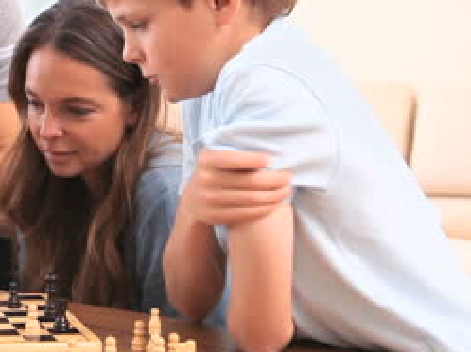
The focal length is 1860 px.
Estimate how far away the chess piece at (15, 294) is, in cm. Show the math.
Edge pixels: (15, 281), (14, 308)
Physical size ≈ 2.8 cm
Apparent size = √((15 − 14)² + (308 − 281)²) = 27 px
Distance = focal length × physical size / apparent size = 1860 × 2.8 / 27 = 192.9 cm
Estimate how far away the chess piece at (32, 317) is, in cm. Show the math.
Edge pixels: (34, 303), (32, 335)
Physical size ≈ 3.1 cm
Apparent size = √((34 − 32)² + (335 − 303)²) = 32 px
Distance = focal length × physical size / apparent size = 1860 × 3.1 / 32 = 180.2 cm
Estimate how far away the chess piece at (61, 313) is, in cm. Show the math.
Edge pixels: (61, 298), (61, 333)
Physical size ≈ 3.4 cm
Apparent size = 333 − 298 = 35 px
Distance = focal length × physical size / apparent size = 1860 × 3.4 / 35 = 180.7 cm
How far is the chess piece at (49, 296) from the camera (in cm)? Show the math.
Edge pixels: (51, 271), (47, 321)
Physical size ≈ 5.0 cm
Apparent size = √((51 − 47)² + (321 − 271)²) = 50 px
Distance = focal length × physical size / apparent size = 1860 × 5.0 / 50 = 186.0 cm
